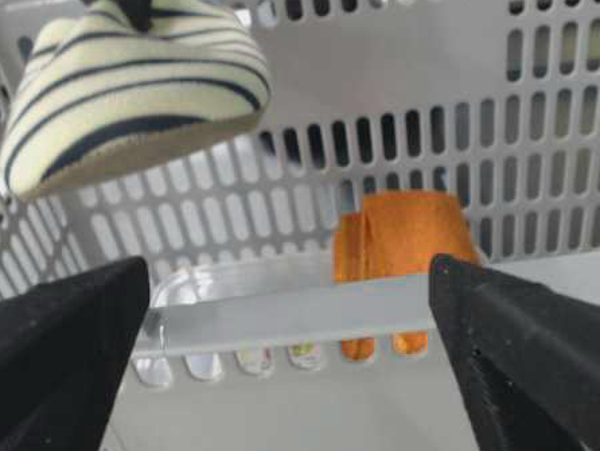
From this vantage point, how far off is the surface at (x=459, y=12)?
~0.458 meters
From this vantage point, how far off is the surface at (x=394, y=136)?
~0.513 meters
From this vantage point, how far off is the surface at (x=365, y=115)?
~0.496 meters
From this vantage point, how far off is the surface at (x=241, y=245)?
~0.542 meters
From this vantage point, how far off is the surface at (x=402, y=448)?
~0.286 meters
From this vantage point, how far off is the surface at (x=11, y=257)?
~0.436 meters
